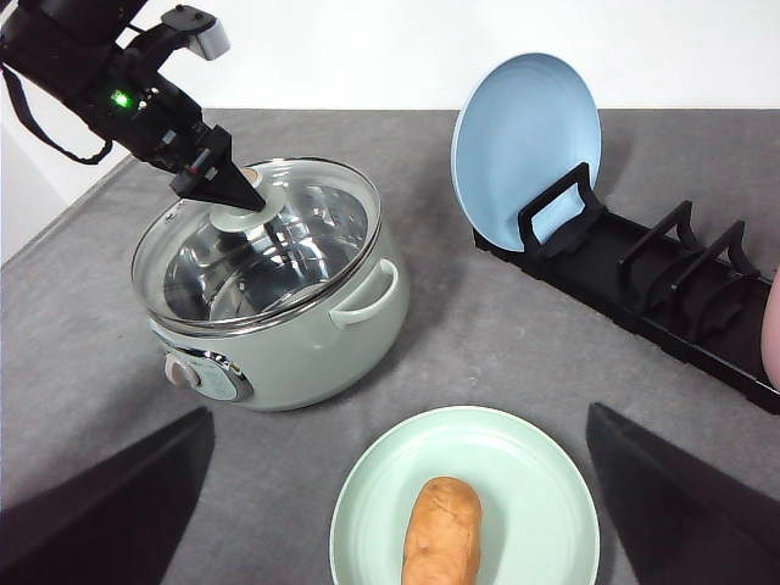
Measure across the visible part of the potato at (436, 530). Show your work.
Actual size ≈ 5.0 cm
Endpoints: (407, 529), (479, 533)
Size in pixels = √((479 − 407)² + (533 − 529)²) = 72 px
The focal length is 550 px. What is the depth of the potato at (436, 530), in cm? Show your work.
Distance from the camera = focal length × actual size / size in pixels = 550 × 5.0 / 72 = 38.2 cm
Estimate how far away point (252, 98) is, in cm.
104.0
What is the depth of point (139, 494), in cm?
9.1
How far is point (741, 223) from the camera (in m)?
0.487
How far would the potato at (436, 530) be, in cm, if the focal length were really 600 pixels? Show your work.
Distance from the camera = focal length × actual size / size in pixels = 600 × 5.0 / 72 = 41.7 cm
